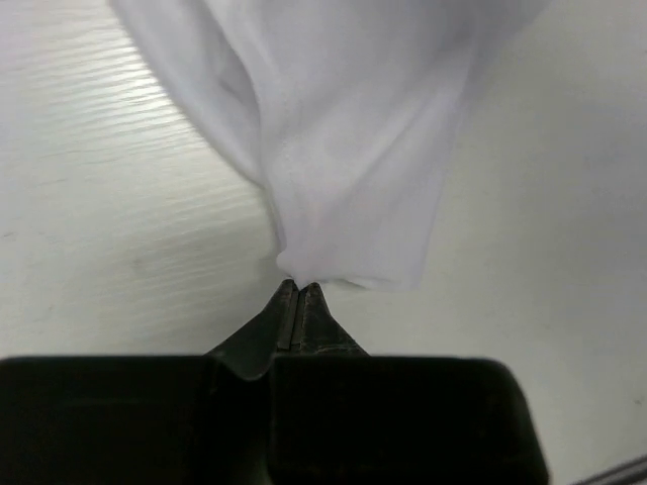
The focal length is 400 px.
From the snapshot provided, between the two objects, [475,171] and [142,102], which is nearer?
[142,102]

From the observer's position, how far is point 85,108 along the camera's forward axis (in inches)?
5.82

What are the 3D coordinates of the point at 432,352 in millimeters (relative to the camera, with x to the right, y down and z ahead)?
(60, 55, 205)

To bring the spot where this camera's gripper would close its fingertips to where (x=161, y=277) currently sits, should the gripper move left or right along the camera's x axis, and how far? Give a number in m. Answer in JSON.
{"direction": "left", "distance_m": 0.060}

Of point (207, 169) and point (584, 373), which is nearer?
point (207, 169)

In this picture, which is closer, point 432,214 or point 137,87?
point 137,87

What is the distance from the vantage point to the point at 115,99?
0.490 feet

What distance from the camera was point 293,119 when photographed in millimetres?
161

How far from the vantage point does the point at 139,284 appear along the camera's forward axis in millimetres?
165

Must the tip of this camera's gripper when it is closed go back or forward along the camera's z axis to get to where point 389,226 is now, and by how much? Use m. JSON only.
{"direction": "forward", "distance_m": 0.033}

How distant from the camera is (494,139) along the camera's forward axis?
188 mm

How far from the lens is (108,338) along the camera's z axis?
0.17 metres

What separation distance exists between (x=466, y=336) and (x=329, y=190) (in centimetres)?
10.9

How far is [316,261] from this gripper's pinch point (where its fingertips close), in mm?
30

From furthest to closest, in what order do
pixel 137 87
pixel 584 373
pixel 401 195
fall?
1. pixel 584 373
2. pixel 401 195
3. pixel 137 87

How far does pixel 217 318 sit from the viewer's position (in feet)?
0.58

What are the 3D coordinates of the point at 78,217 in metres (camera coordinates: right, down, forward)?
(-0.093, -0.011, 0.155)

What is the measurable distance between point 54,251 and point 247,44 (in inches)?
4.34

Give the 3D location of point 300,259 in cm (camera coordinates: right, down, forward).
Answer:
(-0.7, 0.6, 17.5)

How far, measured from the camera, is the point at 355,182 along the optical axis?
0.567ft

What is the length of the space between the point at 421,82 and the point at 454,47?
0.83 inches

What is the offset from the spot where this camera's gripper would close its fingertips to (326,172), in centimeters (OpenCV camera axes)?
(1.0, -4.8, 2.0)

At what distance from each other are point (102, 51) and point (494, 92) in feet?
0.55

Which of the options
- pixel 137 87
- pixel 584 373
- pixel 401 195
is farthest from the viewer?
pixel 584 373

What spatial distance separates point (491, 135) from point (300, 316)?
0.458 ft

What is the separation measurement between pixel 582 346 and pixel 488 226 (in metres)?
0.10

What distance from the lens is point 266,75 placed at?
153 millimetres
